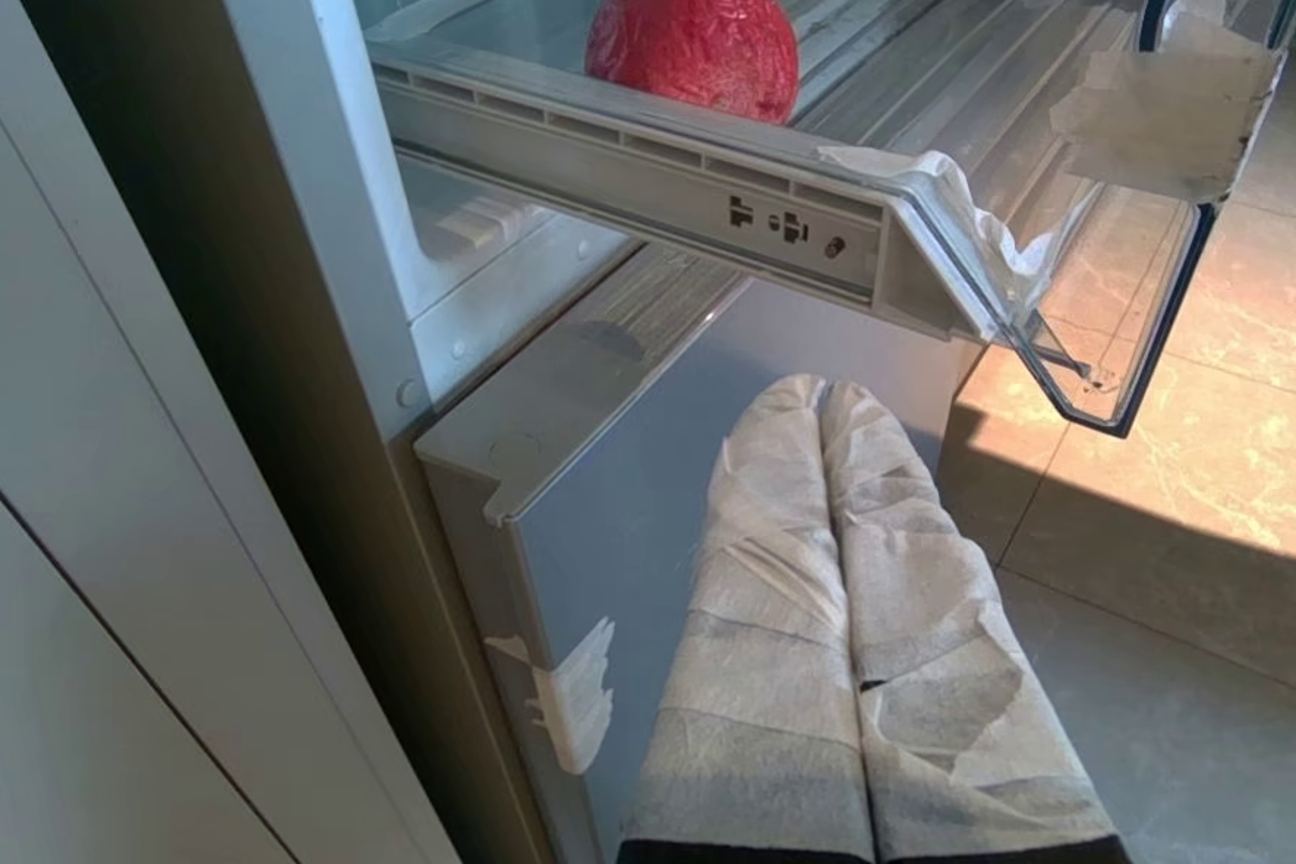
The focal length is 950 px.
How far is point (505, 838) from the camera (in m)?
0.56
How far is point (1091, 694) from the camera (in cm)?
121.4
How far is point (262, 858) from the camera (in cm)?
39.3
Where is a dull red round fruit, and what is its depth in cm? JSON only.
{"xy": [691, 31], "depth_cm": 31.4}
